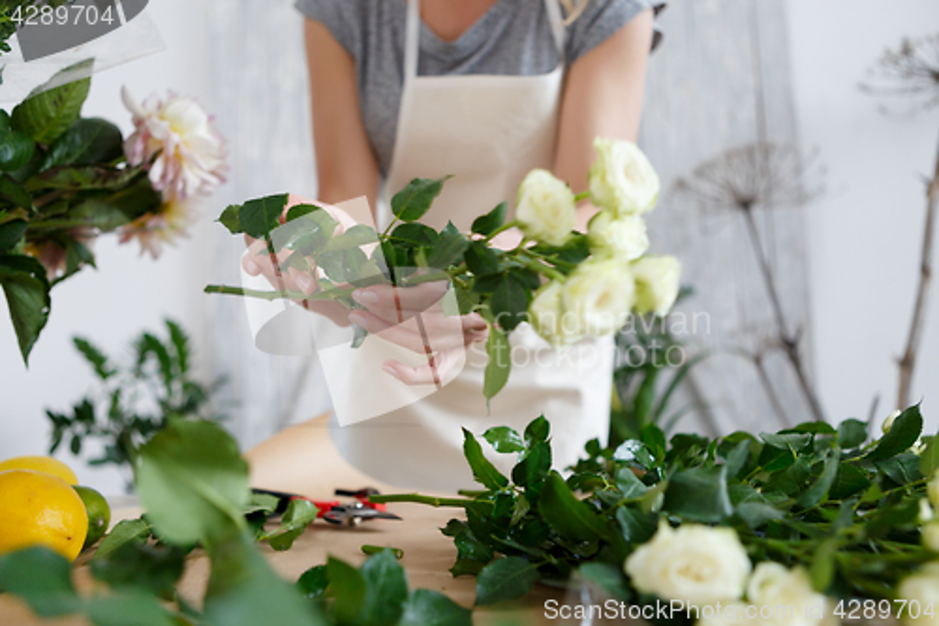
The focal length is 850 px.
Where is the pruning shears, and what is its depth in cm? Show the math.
Position in the image: (337, 506)
Endpoints: (252, 489), (399, 517)
Apparent span = √((399 − 252)² + (517 − 489)²) = 150 px
True span ≈ 15.8 cm
Depth = focal length × true span ÷ apparent span = 850 × 15.8 ÷ 150 = 89.5 cm
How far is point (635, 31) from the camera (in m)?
1.361
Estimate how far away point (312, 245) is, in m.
0.723
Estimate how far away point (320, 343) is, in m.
0.840
